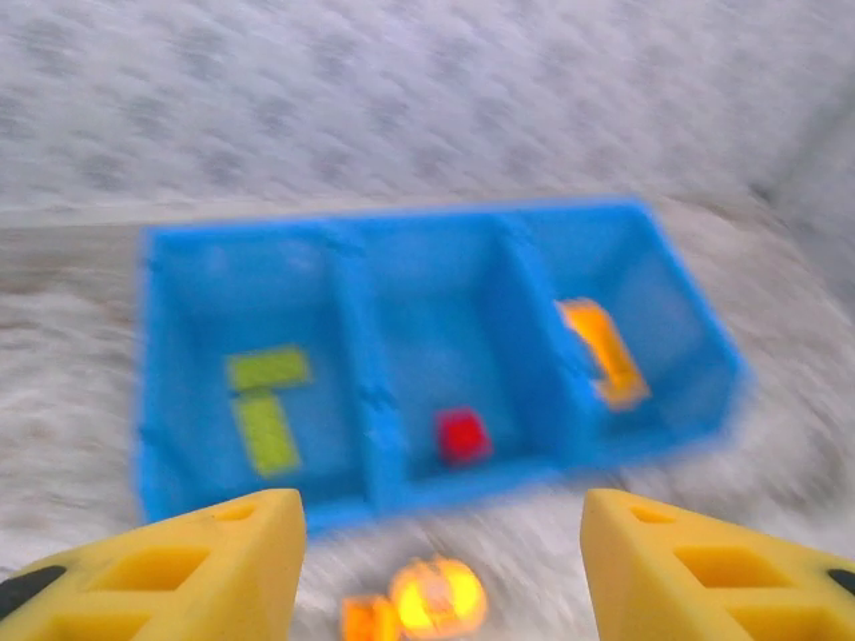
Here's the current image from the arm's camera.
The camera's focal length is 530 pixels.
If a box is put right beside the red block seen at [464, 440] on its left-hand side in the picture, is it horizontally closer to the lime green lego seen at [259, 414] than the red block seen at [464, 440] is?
yes
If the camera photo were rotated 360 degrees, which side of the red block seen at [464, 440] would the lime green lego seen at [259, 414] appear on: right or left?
left
